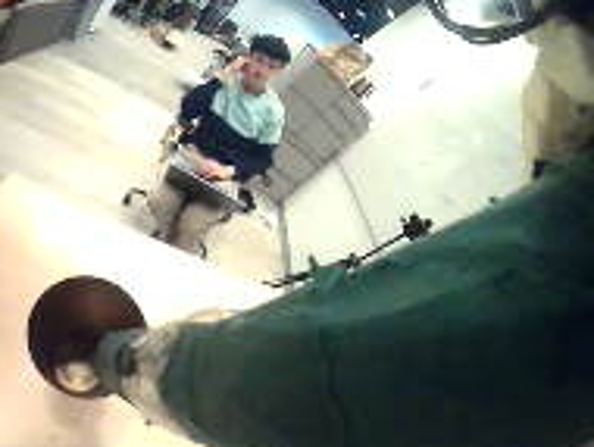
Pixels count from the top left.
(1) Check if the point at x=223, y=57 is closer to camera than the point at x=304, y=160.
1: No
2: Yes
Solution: 1
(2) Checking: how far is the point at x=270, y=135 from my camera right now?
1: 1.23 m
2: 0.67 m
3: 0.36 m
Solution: 1
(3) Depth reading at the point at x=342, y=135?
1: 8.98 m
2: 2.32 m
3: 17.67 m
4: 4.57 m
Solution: 2
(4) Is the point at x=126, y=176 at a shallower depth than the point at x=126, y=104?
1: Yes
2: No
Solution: 1
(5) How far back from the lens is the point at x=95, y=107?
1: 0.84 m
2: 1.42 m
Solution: 2
